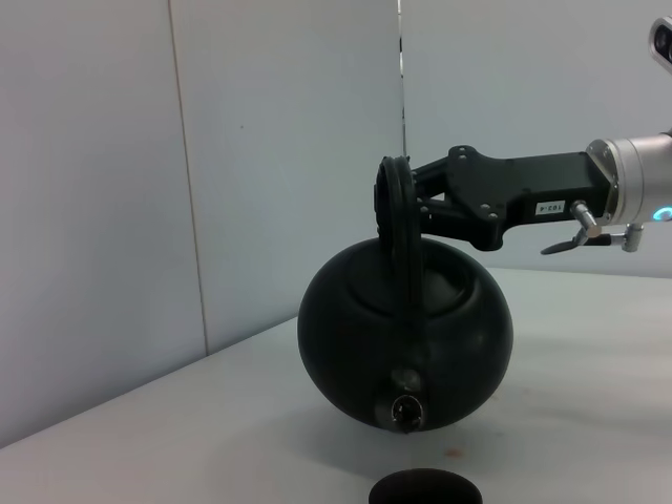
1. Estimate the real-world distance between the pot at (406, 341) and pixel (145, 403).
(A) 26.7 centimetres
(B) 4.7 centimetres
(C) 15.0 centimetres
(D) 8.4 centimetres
(A) 26.7 centimetres
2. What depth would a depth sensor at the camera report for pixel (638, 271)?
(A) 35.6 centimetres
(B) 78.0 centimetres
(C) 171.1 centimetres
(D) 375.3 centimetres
(B) 78.0 centimetres
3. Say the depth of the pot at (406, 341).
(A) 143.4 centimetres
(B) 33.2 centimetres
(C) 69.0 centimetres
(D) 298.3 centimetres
(B) 33.2 centimetres
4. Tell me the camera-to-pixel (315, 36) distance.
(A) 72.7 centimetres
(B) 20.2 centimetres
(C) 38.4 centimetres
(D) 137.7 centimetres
(A) 72.7 centimetres
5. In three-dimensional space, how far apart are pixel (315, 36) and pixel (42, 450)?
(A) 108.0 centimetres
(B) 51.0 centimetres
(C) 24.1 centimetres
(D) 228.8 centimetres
(B) 51.0 centimetres
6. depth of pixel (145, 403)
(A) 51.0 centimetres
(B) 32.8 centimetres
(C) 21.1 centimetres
(A) 51.0 centimetres
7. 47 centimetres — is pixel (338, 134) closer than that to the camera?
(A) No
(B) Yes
(A) No
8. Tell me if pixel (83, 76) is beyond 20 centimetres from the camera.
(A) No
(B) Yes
(B) Yes
